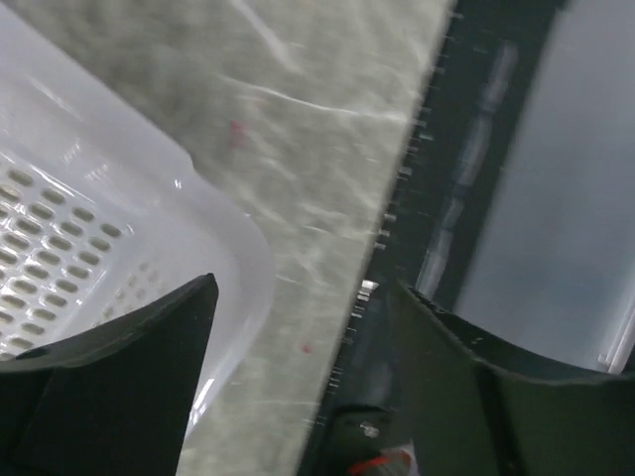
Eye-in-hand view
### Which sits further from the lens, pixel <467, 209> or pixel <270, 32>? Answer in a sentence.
Between pixel <270, 32> and pixel <467, 209>, the greater distance from the camera belongs to pixel <467, 209>.

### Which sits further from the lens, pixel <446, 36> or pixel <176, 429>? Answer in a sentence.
Between pixel <176, 429> and pixel <446, 36>, the greater distance from the camera belongs to pixel <446, 36>.

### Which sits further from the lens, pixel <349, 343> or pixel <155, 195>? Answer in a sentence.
Between pixel <155, 195> and pixel <349, 343>, the greater distance from the camera belongs to pixel <349, 343>.

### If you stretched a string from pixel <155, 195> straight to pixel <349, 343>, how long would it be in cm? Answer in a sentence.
The straight-line distance between pixel <155, 195> and pixel <349, 343> is 19.7cm.

